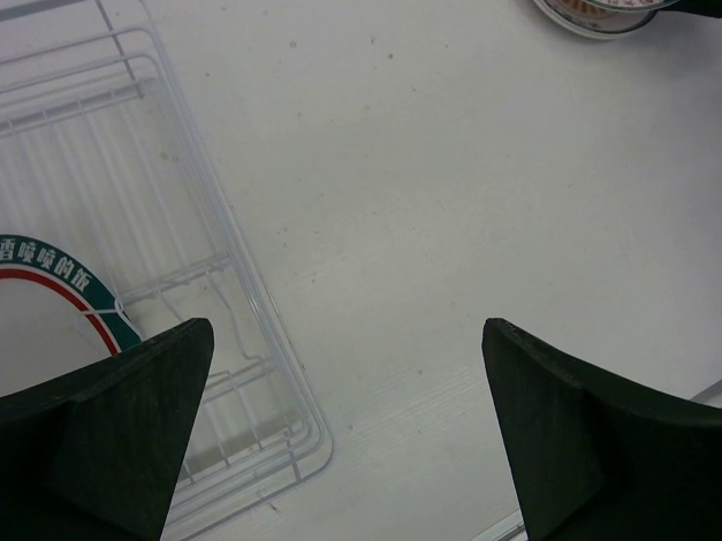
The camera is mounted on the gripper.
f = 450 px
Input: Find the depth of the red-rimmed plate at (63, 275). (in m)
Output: 0.338 m
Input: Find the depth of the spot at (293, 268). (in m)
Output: 0.440 m
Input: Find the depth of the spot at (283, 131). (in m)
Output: 0.465 m
